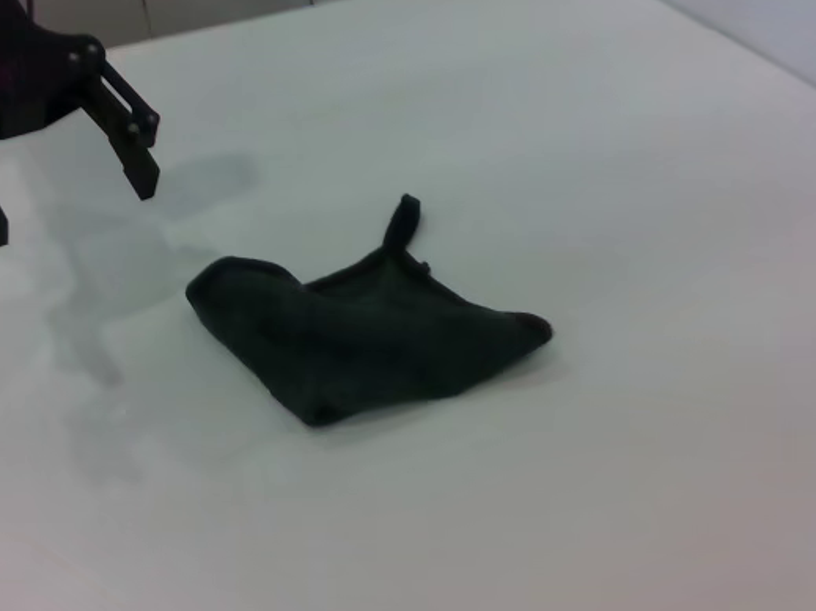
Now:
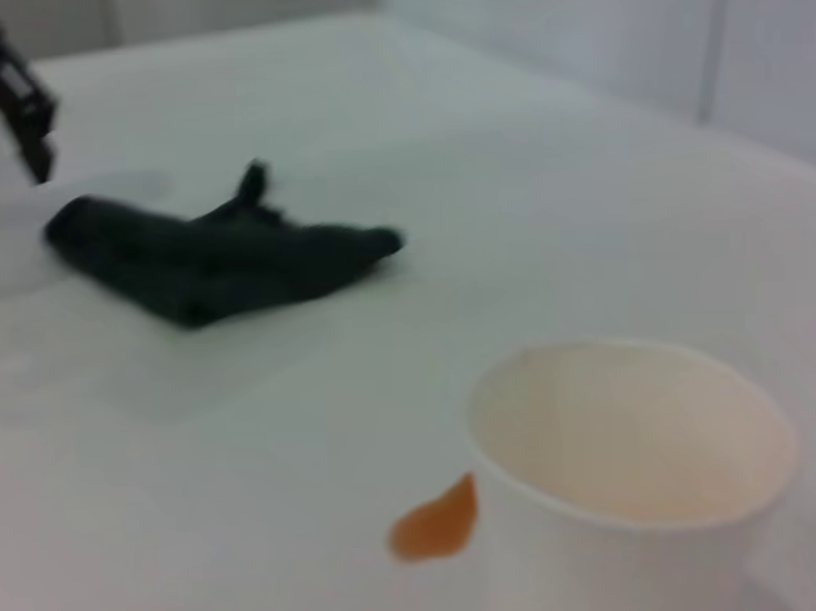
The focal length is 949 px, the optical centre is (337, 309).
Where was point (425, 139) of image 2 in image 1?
[594, 171]
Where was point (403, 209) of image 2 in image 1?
[559, 274]
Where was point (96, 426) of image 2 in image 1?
[218, 545]
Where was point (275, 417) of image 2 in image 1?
[396, 556]
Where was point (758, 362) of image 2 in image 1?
out of view
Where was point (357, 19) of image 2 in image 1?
out of view
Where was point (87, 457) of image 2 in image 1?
[206, 585]
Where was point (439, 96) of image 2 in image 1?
[617, 107]
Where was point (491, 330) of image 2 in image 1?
[641, 461]
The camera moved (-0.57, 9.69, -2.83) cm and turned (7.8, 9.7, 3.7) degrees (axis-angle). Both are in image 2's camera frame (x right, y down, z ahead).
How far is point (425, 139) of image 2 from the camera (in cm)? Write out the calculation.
Match in image 1: (594, 171)
Lens distortion: small
With the camera's turn undone = (594, 171) rotated by (-7.8, -9.7, -3.7) degrees = (421, 293)
Shift in y = 293 − 139 = 154 px
Pixels from centre = 293 − 309 = -16 px
Depth = (focal length × move down − pixels from centre × move ahead) ÷ shift = (949 × 9.69 − (-16) × (-2.83)) ÷ 154 = (9195.81 − 45.28) ÷ 154 = 9150.53 ÷ 154 = 59.4 cm
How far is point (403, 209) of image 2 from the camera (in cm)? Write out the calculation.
Match in image 1: (559, 274)
Lens distortion: small
With the camera's turn undone = (559, 274) rotated by (-7.8, -9.7, -3.7) degrees = (396, 394)
Shift in y = 394 − 209 = 185 px
Pixels from centre = 394 − 309 = 85 px
Depth = (focal length × move down − pixels from centre × move ahead) ÷ shift = (949 × 9.69 − 85 × (-2.83)) ÷ 185 = (9195.81 − (-240.55)) ÷ 185 = 9436.36 ÷ 185 = 51.0 cm
